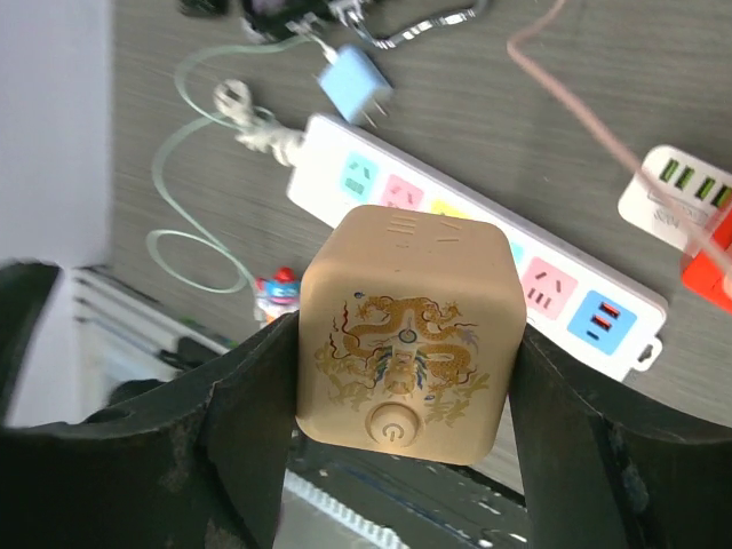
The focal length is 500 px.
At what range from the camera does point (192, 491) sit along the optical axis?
0.079 metres

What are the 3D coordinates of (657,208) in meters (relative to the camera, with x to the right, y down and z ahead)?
(0.173, -0.039, 0.276)

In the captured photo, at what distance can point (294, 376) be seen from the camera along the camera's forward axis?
0.447 ft

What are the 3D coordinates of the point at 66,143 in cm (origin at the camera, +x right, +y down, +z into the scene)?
(-36.2, -16.0, 63.8)

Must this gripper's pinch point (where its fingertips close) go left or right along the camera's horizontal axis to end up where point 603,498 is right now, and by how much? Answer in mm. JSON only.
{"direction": "right", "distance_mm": 23}

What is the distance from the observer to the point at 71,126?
2.080 feet

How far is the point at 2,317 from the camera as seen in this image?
0.181 m

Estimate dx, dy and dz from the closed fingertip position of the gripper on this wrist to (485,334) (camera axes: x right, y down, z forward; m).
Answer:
(0.017, -0.003, -0.031)

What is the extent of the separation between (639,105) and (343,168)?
216 mm

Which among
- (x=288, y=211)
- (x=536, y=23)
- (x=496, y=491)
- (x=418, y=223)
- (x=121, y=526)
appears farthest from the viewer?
(x=288, y=211)

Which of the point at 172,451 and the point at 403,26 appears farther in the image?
the point at 403,26

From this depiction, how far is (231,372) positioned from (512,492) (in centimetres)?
37.5

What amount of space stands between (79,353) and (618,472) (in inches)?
32.13

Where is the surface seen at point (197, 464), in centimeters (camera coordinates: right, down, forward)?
(-2.6, 3.0, 8.0)

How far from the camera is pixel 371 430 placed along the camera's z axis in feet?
0.425

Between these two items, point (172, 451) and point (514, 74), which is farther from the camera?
point (514, 74)

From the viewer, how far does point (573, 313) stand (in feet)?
1.036

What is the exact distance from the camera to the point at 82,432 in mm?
66

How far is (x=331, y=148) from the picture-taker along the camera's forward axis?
40.0cm

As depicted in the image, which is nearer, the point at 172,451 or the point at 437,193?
the point at 172,451

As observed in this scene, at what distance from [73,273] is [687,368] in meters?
0.725

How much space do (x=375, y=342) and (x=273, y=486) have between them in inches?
1.64

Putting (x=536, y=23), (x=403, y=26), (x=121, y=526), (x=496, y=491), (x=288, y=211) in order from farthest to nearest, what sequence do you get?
(x=288, y=211) → (x=496, y=491) → (x=403, y=26) → (x=536, y=23) → (x=121, y=526)

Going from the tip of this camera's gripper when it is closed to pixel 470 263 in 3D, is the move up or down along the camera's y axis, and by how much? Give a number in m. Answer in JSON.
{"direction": "up", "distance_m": 0.020}

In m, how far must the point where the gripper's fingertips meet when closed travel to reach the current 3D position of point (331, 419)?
0.034

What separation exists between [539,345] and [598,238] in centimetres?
24.5

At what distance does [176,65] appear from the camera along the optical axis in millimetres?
526
